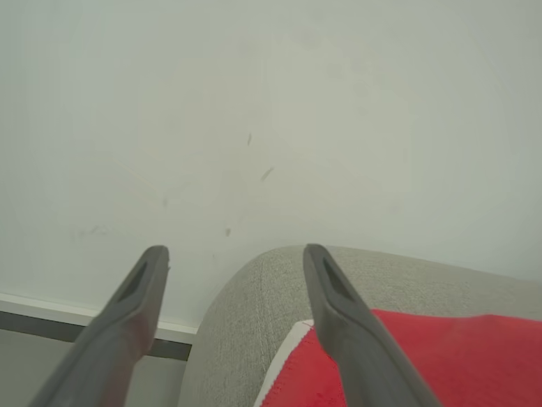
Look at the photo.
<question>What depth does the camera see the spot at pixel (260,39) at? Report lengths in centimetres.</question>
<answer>39.1</answer>
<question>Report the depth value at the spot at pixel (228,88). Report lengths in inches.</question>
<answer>16.0</answer>
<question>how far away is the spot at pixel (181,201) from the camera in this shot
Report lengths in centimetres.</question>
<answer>44.9</answer>
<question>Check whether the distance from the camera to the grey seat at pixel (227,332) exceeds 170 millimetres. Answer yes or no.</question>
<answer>yes</answer>
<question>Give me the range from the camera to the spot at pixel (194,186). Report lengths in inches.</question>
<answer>17.5</answer>
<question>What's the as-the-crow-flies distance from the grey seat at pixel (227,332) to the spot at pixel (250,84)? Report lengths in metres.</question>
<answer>0.283</answer>
